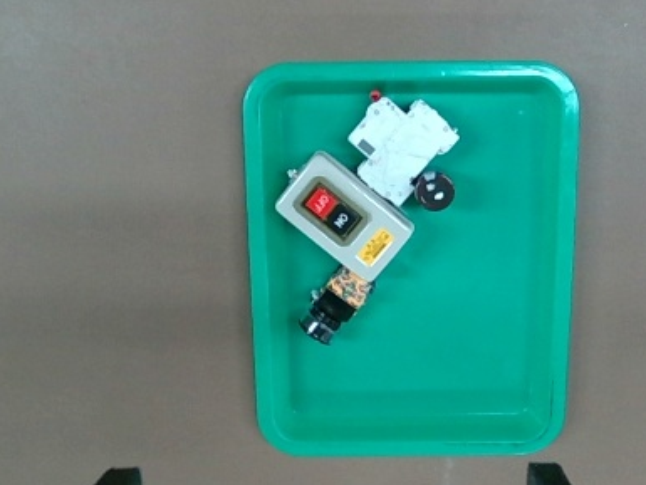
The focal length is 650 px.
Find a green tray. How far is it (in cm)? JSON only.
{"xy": [450, 366], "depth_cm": 57.9}
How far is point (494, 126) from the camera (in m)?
0.538
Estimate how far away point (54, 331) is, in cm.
57.7
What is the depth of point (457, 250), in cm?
55.9
